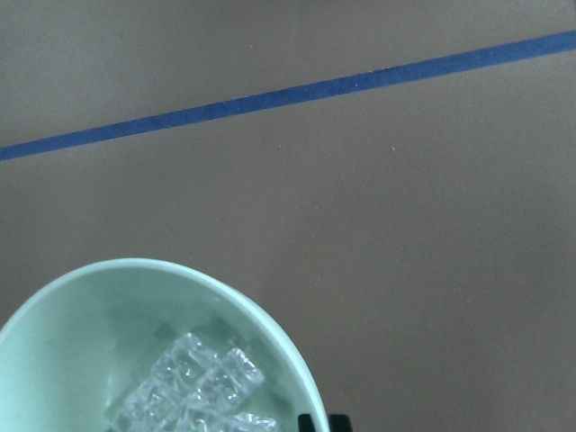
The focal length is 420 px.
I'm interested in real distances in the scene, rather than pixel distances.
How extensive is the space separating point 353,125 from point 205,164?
92 mm

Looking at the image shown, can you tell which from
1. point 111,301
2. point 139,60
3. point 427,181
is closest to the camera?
point 111,301

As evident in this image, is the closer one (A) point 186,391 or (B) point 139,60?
(A) point 186,391

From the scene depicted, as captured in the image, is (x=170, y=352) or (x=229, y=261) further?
(x=229, y=261)

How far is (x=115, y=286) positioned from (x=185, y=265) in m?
0.060

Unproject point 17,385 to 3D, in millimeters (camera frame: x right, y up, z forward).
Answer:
(-123, -77, 187)

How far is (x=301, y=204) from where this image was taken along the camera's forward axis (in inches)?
9.29

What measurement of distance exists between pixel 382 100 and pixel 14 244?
268 mm

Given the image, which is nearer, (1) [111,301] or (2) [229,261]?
(1) [111,301]

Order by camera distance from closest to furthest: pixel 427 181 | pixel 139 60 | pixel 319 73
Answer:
pixel 427 181, pixel 319 73, pixel 139 60

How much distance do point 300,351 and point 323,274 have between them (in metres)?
0.044

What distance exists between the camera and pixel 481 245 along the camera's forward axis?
20.7 cm

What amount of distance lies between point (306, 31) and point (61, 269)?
0.221 m

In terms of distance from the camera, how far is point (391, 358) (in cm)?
21.4

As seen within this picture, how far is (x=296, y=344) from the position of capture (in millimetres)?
228

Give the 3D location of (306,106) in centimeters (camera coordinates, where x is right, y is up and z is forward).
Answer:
(1.0, 6.3, 24.1)

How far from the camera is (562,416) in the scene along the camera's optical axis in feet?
0.622

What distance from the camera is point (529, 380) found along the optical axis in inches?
7.67

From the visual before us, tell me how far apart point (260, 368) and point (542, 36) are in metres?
0.217

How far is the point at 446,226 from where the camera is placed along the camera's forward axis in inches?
8.37

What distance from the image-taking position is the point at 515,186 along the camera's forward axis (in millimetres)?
205

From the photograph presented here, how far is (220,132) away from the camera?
25.6 cm

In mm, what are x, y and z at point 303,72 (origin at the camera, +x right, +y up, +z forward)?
(9, 83, 243)
